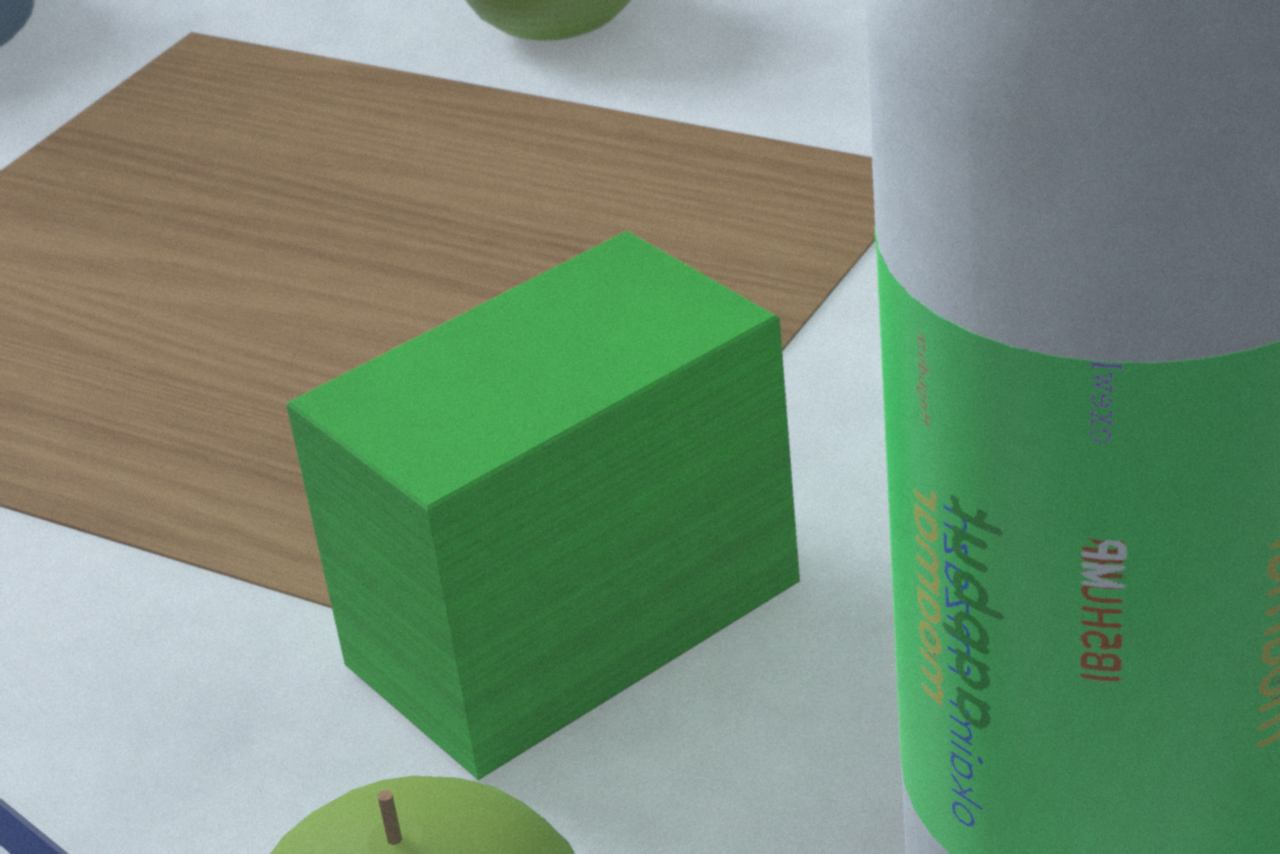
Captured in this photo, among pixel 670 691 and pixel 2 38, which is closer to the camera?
pixel 670 691

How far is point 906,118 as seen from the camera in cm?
33.5

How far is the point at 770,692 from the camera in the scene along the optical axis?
0.509m

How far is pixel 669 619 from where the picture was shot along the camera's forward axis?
51.1cm

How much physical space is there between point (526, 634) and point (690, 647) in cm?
4.8

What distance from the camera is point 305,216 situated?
684 mm

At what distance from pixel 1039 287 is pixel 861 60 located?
1.337 ft

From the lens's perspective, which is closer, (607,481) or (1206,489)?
(1206,489)

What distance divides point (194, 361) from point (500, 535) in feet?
0.617

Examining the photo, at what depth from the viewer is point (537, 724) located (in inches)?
19.60

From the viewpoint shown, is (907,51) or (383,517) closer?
(907,51)

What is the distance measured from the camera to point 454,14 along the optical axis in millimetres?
781

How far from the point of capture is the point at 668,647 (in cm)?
51.4

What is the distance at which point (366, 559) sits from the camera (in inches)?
19.22

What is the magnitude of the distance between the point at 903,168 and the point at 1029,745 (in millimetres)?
98

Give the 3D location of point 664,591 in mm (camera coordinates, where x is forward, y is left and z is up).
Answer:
(506, -5, -34)

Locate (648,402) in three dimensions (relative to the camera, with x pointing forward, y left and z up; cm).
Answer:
(47.9, -0.2, 0.5)
